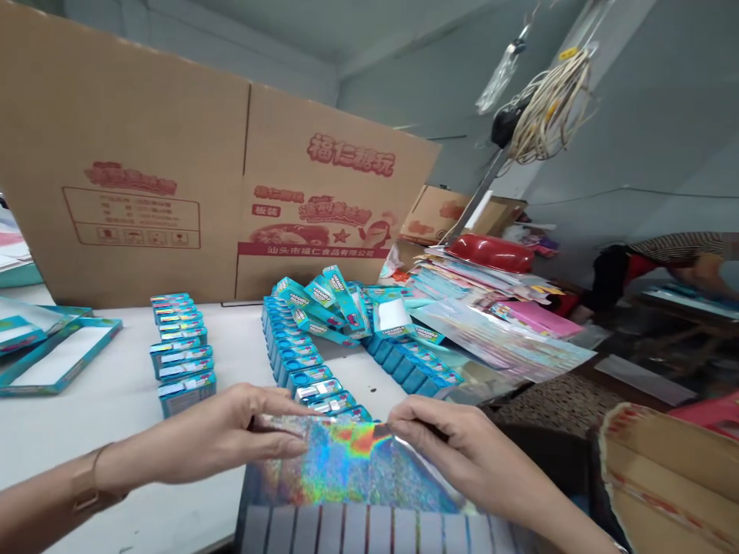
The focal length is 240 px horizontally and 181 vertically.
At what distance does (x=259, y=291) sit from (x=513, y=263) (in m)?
0.84

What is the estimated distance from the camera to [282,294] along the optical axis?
20.56 inches

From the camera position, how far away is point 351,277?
967 millimetres

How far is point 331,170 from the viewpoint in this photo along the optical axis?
61.9cm

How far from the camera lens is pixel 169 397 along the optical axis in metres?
0.32

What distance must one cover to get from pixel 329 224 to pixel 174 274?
513mm

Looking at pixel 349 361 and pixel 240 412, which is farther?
pixel 349 361

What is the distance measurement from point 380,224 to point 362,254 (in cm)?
14.7

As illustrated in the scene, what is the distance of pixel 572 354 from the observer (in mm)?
671

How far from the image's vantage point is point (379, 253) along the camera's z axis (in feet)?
3.04

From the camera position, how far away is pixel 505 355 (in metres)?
0.66

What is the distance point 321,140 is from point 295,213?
23.2 centimetres

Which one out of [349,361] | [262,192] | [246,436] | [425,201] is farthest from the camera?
[425,201]

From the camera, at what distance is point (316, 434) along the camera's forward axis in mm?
205

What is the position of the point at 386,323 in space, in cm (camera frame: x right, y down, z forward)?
(4.2, 17.0, 68.5)

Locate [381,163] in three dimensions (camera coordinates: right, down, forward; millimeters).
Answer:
(30, -416, 684)

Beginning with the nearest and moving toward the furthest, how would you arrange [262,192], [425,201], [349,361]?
[262,192], [349,361], [425,201]

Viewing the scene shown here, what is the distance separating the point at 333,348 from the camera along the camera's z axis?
0.64 metres

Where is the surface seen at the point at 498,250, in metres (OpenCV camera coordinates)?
(0.406, -0.115, 0.875)

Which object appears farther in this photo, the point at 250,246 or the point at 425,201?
the point at 425,201

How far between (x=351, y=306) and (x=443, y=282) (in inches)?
19.08

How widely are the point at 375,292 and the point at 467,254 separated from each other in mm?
361
